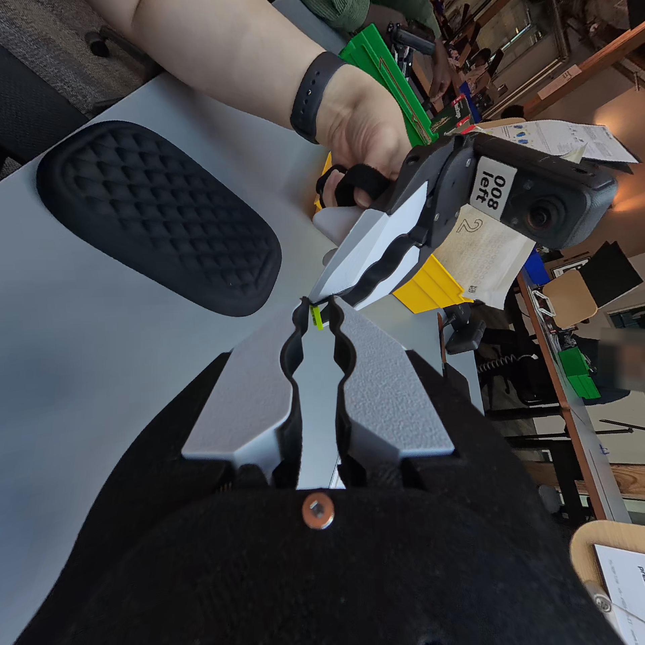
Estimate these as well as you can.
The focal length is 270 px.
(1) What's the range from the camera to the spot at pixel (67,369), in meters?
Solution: It's 0.165 meters away.
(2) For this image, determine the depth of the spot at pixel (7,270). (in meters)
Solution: Maybe 0.161 meters.
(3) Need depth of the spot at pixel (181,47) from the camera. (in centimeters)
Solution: Approximately 24.2 centimeters.
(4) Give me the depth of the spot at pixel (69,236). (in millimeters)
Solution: I'd say 187 millimeters.
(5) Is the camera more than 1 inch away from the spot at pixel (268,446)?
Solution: Yes
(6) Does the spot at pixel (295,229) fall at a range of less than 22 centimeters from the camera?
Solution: No
